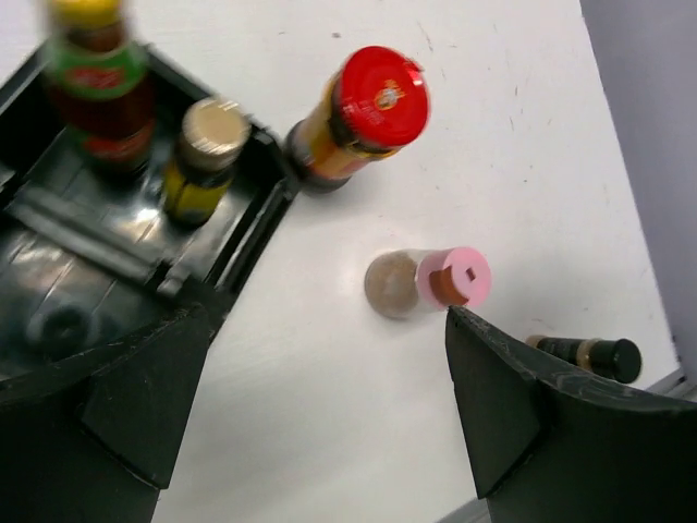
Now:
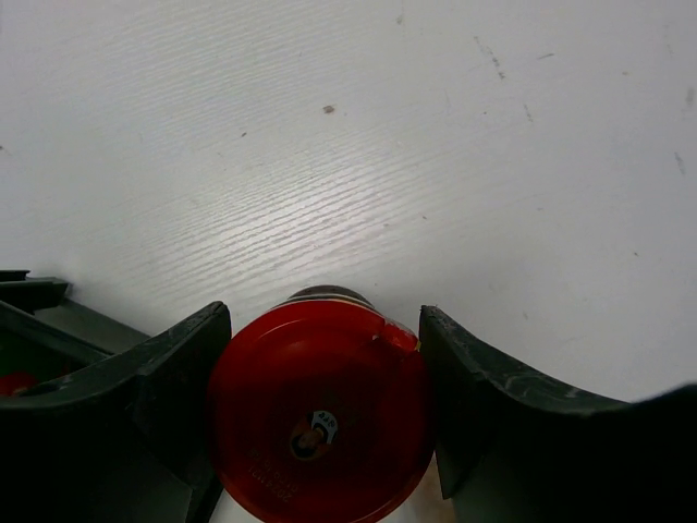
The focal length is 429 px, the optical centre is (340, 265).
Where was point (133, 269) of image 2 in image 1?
hidden
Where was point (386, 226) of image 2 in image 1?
hidden
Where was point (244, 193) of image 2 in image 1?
[278, 69]
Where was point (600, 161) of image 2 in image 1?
[475, 111]
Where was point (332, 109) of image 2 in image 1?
[338, 36]
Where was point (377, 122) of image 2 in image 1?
hidden
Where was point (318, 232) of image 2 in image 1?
hidden
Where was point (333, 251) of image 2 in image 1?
hidden
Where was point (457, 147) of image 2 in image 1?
hidden
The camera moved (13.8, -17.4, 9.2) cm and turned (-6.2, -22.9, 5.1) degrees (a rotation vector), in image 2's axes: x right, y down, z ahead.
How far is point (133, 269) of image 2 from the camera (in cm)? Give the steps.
Same point in image 1: hidden, so can't triangulate
Depth ≈ 26.6 cm
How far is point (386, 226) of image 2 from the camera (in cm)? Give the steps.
Same point in image 1: hidden, so can't triangulate
Depth ≈ 26.9 cm
